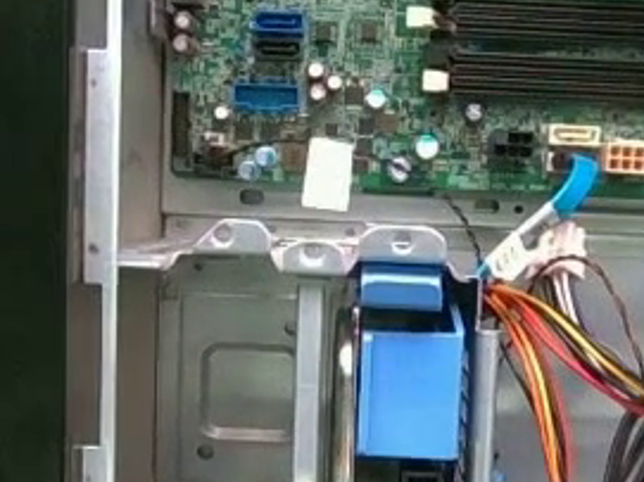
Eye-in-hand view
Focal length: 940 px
Prompt: What's the distance from my viewpoint to the spot at (585,464)?
A. 35 cm
B. 54 cm
C. 23 cm
Response: A. 35 cm

Prompt: Where along the depth axis is the metal drive cage at (219,428), counting from the camera?
A. 36 cm
B. 154 cm
C. 18 cm
D. 75 cm
Response: A. 36 cm

Prompt: In terms of depth, which comes first from the camera: the spot at (302,8) or the spot at (474,445)?
A. the spot at (302,8)
B. the spot at (474,445)
Response: B. the spot at (474,445)

Prompt: Which is at less depth: the spot at (127,414) or the spot at (153,411)?
A. the spot at (127,414)
B. the spot at (153,411)
Response: A. the spot at (127,414)

Prompt: What is the distance between the camera and the spot at (186,416)?
A. 55 cm
B. 24 cm
C. 16 cm
D. 36 cm
Response: D. 36 cm

Prompt: Find the depth of the spot at (141,157).
A. 30 cm
B. 14 cm
Response: A. 30 cm

Prompt: Using depth, how far is the metal drive cage at (219,428) from the spot at (474,445)?
A. 17 cm
B. 32 cm
Response: A. 17 cm

